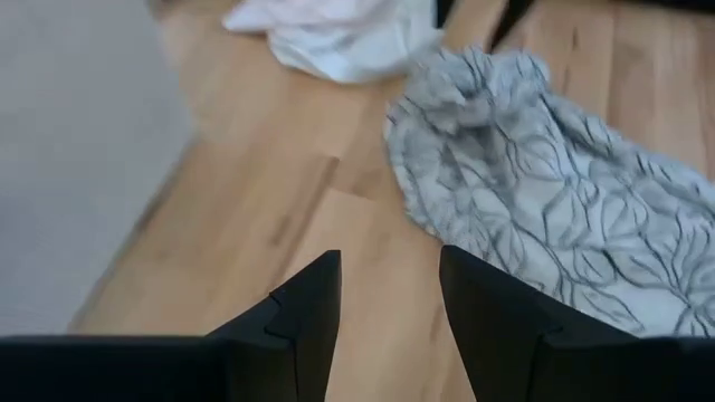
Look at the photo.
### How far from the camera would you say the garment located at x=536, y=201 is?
About 25.3 centimetres.

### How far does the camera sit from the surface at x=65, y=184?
About 21.8 centimetres.

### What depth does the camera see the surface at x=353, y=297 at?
About 27.7 centimetres.

